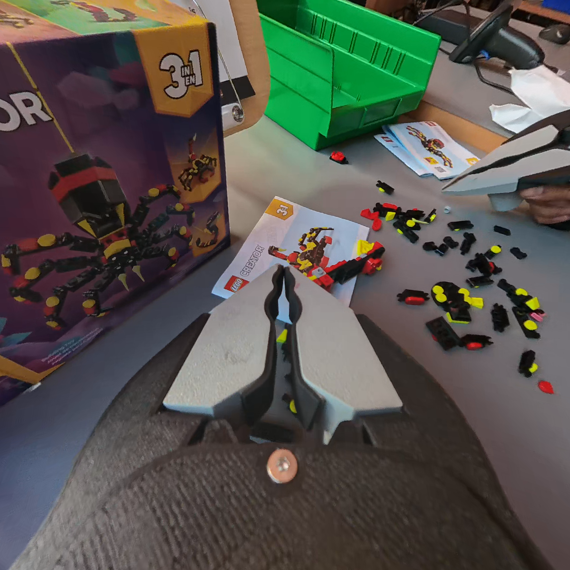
**Question:** For this image, determine the depth of the spot at 524,558.
**Answer:** The camera is 0.041 m from the spot at 524,558.

**Question:** I need to know if the spot at 221,139 is closer than 0.089 m to the camera.
**Answer:** No

**Question:** the spot at 20,379 further from lens than the spot at 245,172
**Answer:** No

**Question:** What's the z-distance of the spot at 424,333 from the camera?
**Answer:** I'd estimate 0.198 m.

**Question:** Is it the case that the spot at 557,301 is closer to the camera than the spot at 199,39?
**Answer:** No

**Question:** If you measured straight from the spot at 245,172 to the spot at 199,39 with a ruler, what would you get?
**Answer:** approx 0.181 m

